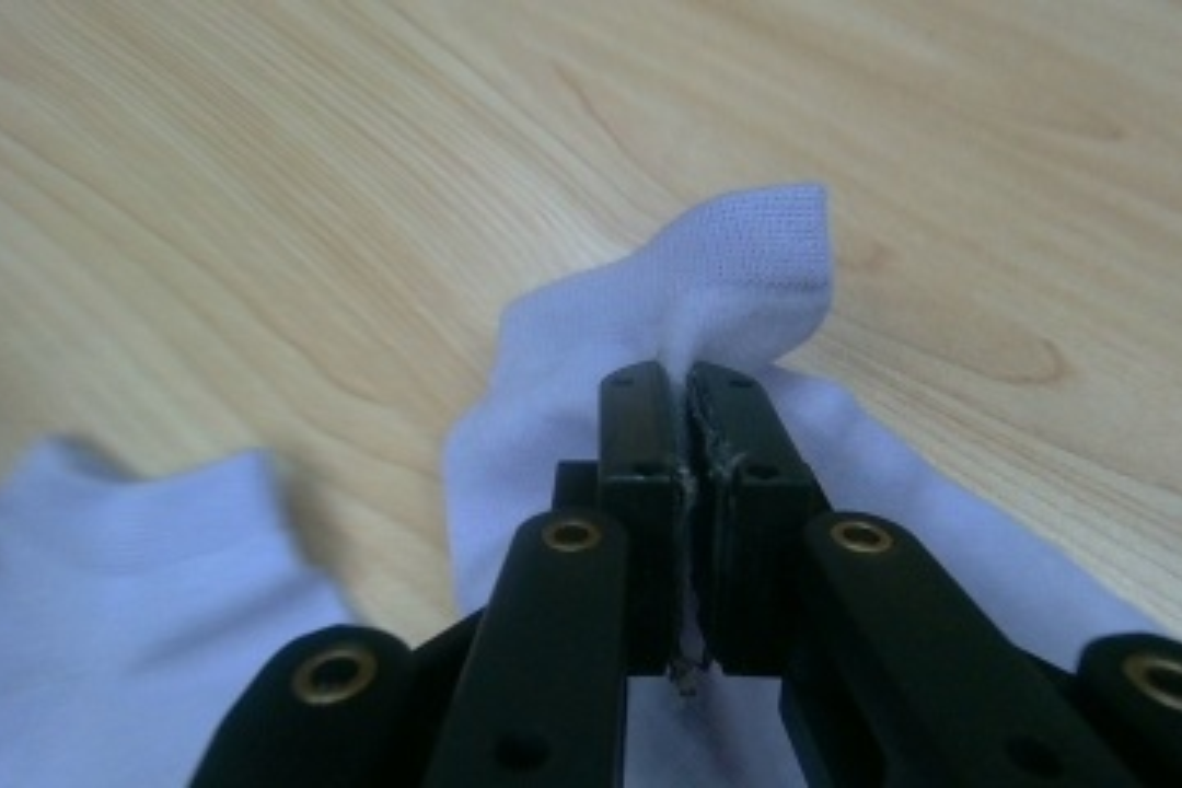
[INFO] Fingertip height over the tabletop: 3.3 cm
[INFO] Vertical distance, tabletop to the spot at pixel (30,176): 0.0 cm
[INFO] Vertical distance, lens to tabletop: 14.0 cm
